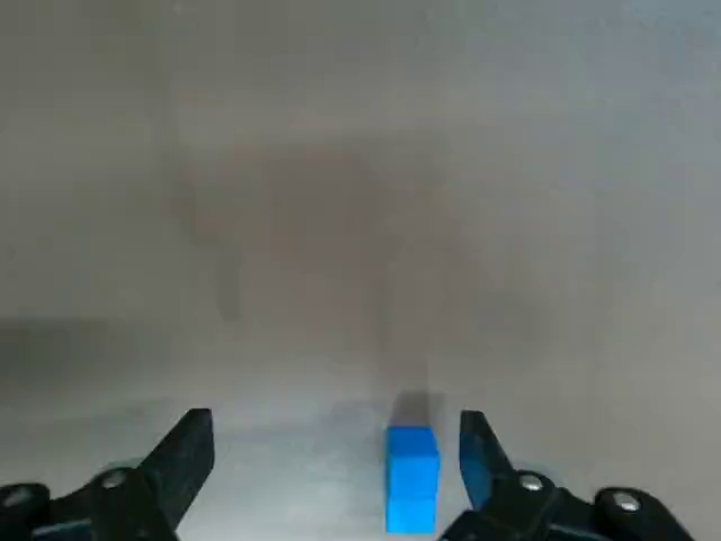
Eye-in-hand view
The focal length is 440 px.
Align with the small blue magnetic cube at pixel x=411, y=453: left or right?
right
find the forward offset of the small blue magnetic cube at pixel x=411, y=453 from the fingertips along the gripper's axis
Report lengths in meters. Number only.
0.010
